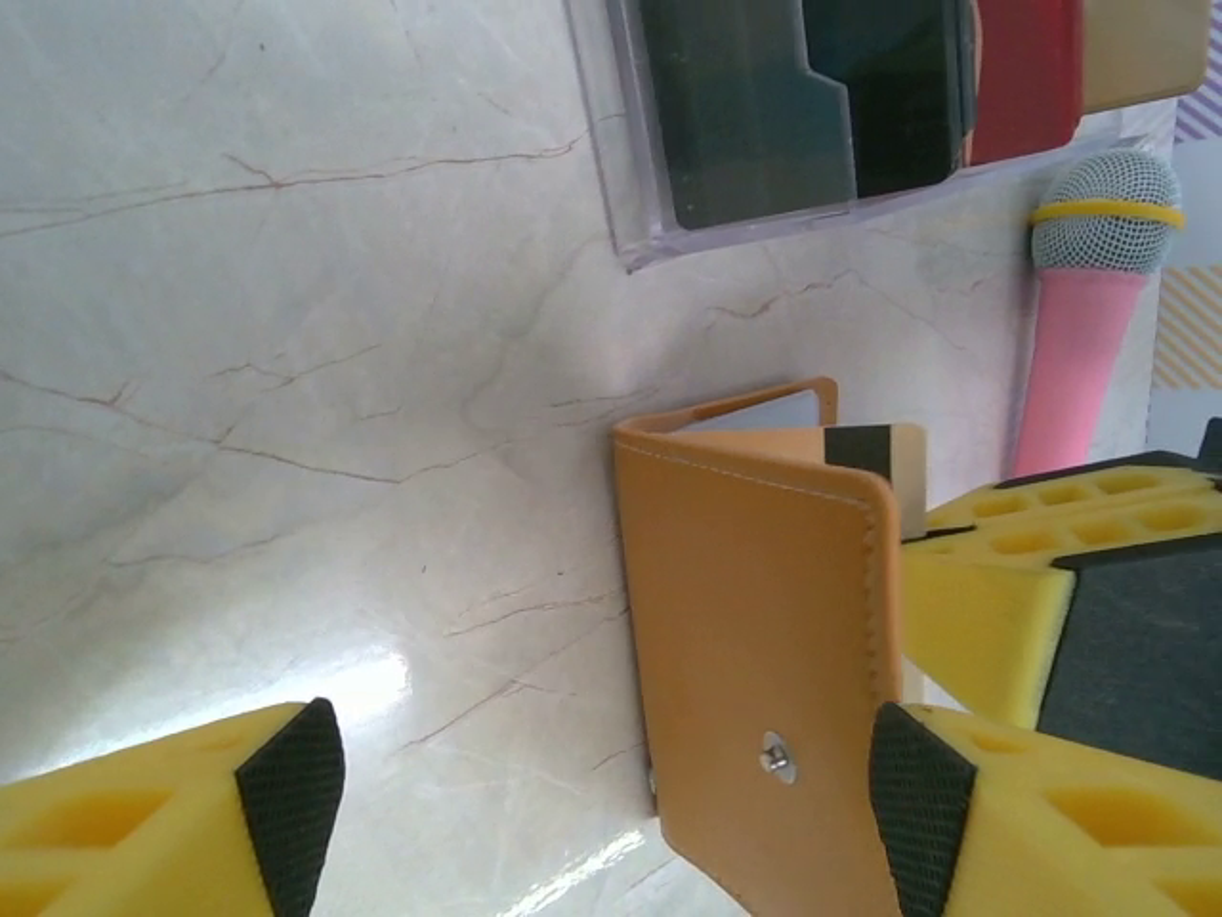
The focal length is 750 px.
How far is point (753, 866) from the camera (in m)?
0.15
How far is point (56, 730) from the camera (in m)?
0.10
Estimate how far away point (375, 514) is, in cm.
12.9
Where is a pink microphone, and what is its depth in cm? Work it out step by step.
Pixel: (1110, 218)
Endpoints: (1018, 442), (1136, 152)
Size in pixels = √((1136 − 1018)² + (442 − 152)²) = 313 px
Actual size ≈ 12.1 cm
Depth = focal length × actual size / size in pixels = 750 × 12.1 / 313 = 29.0 cm
